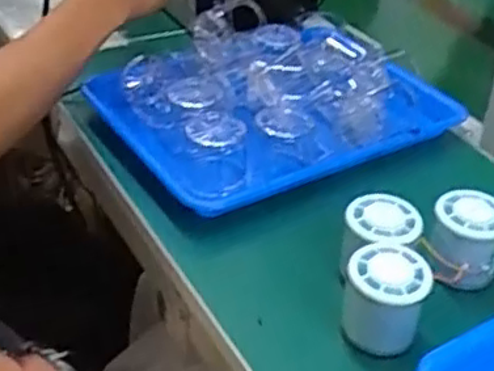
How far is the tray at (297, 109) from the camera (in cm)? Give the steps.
Endpoints: (84, 86), (466, 118)
True span ≈ 38.6 cm
Apparent span = √((466 - 84)² + (118 - 86)²) = 383 px
Focal length ≈ 780 px
Distance from the camera = focal length × true span / apparent span = 780 × 38.6 / 383 = 78.6 cm
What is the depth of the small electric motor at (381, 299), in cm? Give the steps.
Endpoints: (387, 242), (387, 357)
True span ≈ 8.2 cm
Apparent span = 357 - 242 = 115 px
Distance from the camera = focal length × true span / apparent span = 780 × 8.2 / 115 = 55.6 cm
